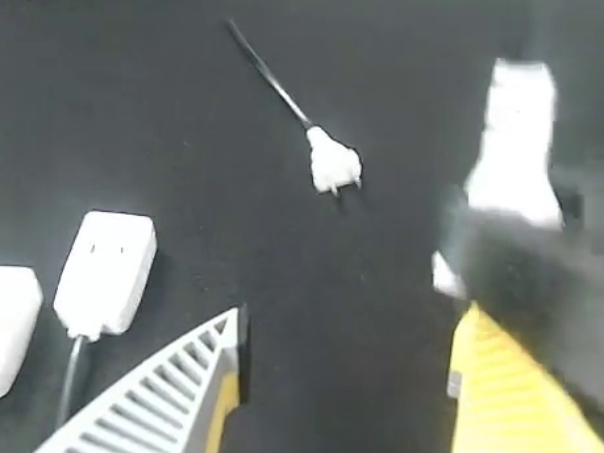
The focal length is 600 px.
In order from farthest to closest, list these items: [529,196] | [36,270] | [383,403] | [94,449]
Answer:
[36,270], [383,403], [529,196], [94,449]

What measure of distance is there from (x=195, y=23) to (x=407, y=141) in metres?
0.163

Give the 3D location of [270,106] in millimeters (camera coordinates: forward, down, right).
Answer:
(342, -69, -18)

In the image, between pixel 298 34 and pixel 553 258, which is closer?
pixel 553 258

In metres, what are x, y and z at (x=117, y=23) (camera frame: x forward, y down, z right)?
(0.379, -0.131, -0.118)

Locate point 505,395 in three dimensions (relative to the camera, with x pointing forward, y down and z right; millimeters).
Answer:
(99, 27, 33)

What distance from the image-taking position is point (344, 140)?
33.0cm

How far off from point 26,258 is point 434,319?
181 mm

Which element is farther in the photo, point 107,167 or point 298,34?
point 298,34

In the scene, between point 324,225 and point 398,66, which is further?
point 398,66

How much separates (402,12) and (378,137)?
0.429ft

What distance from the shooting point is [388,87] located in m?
0.362

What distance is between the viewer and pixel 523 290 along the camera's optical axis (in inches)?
4.10

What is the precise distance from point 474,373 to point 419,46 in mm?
323

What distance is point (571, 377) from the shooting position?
94 mm

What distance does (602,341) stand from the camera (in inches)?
3.58

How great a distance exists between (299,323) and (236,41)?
0.205 metres

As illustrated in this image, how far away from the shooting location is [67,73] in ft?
1.129

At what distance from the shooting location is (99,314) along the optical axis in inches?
9.18

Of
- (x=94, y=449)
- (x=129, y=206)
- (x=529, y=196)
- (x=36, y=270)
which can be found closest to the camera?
(x=94, y=449)

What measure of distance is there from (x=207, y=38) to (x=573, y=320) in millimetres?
328

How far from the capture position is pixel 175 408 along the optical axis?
0.304 ft

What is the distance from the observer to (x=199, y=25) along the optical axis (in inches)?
15.17
